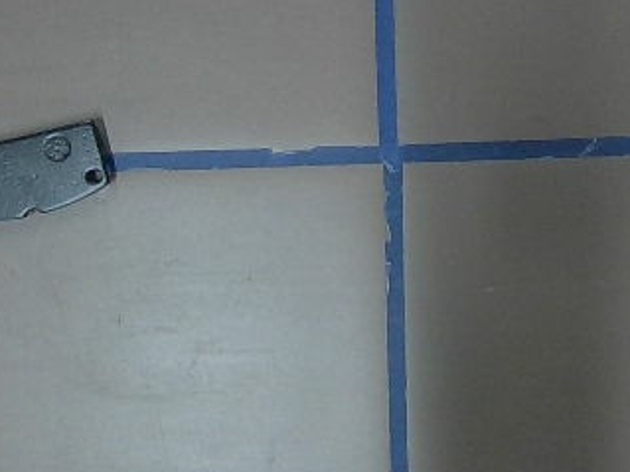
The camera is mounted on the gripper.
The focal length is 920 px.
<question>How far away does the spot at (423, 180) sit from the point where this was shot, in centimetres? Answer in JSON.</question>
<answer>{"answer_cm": 48.8}</answer>
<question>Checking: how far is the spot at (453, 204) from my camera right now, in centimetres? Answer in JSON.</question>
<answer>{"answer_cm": 48.8}</answer>
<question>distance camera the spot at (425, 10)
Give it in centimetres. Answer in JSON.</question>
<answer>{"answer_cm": 48.1}</answer>
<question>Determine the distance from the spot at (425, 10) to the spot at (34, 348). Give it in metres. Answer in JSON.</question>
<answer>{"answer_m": 0.280}</answer>
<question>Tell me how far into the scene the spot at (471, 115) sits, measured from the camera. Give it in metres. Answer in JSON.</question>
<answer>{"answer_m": 0.484}</answer>
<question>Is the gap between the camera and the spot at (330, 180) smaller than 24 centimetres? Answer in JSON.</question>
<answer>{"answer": false}</answer>
